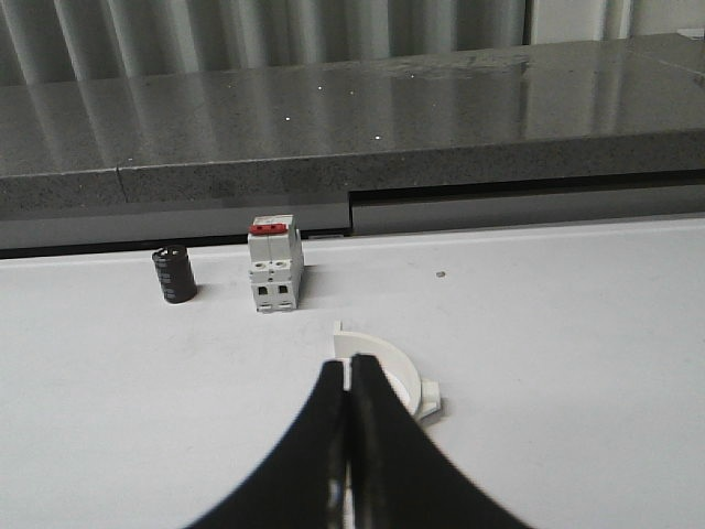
Which is closer to where the photo was taken from, the surface at x=532, y=299 or the surface at x=373, y=206? Answer in a sentence.
Answer: Weighing the surface at x=532, y=299 against the surface at x=373, y=206 for camera distance, the nearer is the surface at x=532, y=299.
Estimate depth: the surface at x=166, y=168. Use mm. Answer in a sentence.
Answer: Looking through the camera, the surface at x=166, y=168 is about 545 mm away.
How far are the surface at x=532, y=299 and the surface at x=198, y=320 from each other? Use mm. Answer in a sentence.
Answer: The estimated distance from the surface at x=198, y=320 to the surface at x=532, y=299 is 281 mm.
Give me the range from the camera to the surface at x=307, y=304. Use mm. Answer in a sentence.
Answer: Judging by eye, the surface at x=307, y=304 is 471 mm from the camera.
For this image, determine the depth of the surface at x=498, y=497. Use mm. Answer in a sentence.
Answer: The distance between the camera and the surface at x=498, y=497 comes out to 290 mm.
Does the surface at x=253, y=65 appear closer to the camera than the surface at x=198, y=320 in this picture? Answer yes or no.
Answer: no
